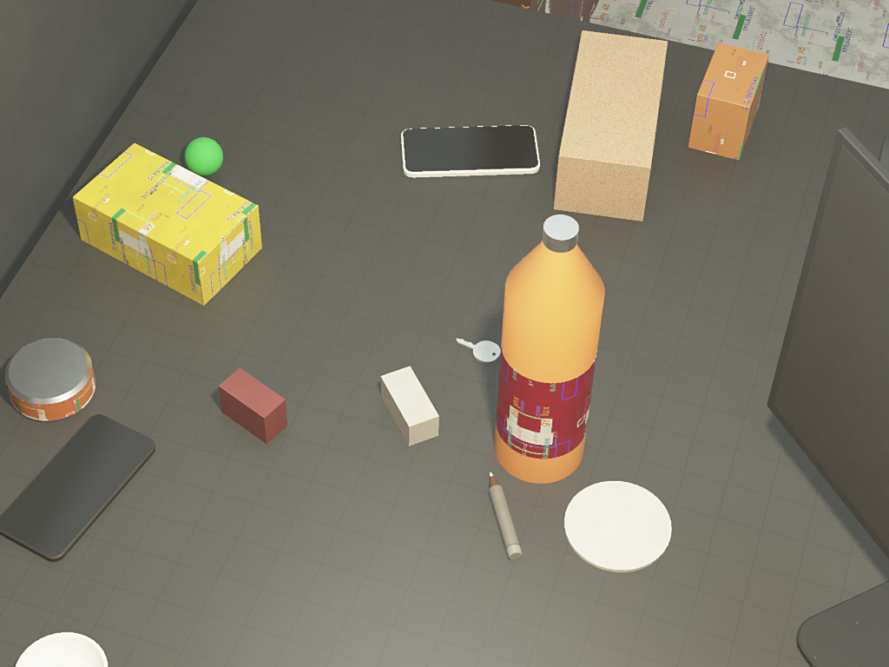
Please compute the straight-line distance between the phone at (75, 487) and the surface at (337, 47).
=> 0.69 m.
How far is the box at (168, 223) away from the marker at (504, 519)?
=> 0.48 m.
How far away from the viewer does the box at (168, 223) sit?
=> 1.82 m.
